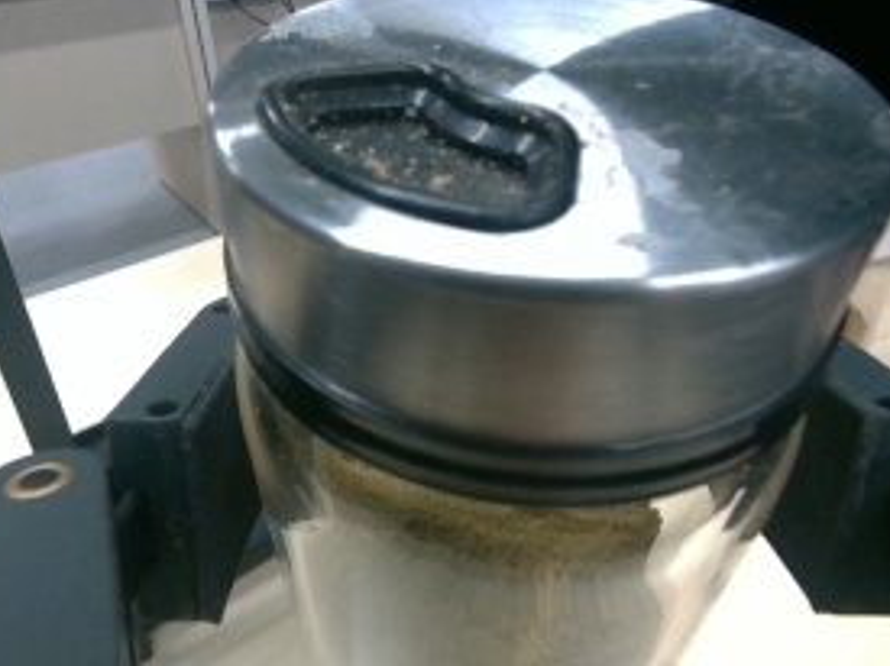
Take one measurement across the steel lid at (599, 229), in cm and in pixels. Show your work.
Actual size ≈ 5.1 cm
Opposite edges: (224, 229), (881, 229)
Apparent size = 881 - 224 = 657 px
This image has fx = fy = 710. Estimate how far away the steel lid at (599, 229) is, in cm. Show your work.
Distance = focal length * actual size / apparent size = 710 * 5.1 / 657 = 5.5 cm
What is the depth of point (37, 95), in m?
1.317
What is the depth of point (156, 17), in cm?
138.1
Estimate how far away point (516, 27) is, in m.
0.075
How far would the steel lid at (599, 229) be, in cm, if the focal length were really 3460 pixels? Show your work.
Distance = focal length * actual size / apparent size = 3460 * 5.1 / 657 = 26.9 cm
